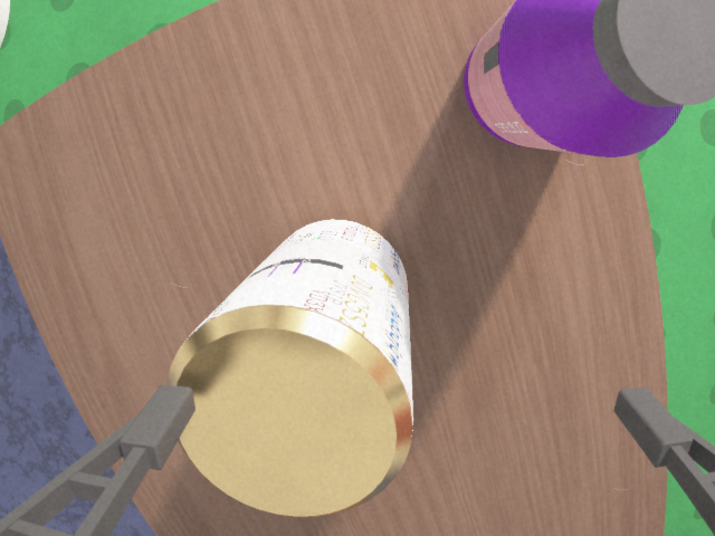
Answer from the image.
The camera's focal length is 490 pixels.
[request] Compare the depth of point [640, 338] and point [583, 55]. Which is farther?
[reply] point [640, 338]
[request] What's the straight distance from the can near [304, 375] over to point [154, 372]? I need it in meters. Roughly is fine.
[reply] 0.18
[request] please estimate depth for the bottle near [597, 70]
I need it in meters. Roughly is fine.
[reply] 0.10
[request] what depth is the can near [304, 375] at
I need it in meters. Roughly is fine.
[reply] 0.11
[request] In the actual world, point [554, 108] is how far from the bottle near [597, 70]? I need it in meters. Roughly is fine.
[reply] 0.02
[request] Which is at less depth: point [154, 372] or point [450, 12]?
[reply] point [450, 12]
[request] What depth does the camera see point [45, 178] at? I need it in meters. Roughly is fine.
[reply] 0.23
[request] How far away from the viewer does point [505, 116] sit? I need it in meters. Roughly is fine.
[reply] 0.15
